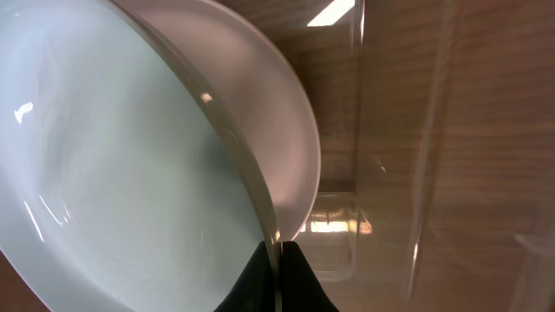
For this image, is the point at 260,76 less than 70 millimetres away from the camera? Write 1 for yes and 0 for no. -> 0
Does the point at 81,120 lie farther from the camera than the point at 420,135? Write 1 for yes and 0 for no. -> 0
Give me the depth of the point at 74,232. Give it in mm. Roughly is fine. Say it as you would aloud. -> one hundred thirty-four millimetres
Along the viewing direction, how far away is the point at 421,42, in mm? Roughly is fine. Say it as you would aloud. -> one hundred sixty-four millimetres
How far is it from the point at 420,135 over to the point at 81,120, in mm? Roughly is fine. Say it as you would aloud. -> one hundred eighty-eight millimetres
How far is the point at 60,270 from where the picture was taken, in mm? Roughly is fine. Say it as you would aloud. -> one hundred thirty-eight millimetres
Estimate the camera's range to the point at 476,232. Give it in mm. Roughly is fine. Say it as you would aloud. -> one hundred ninety-nine millimetres
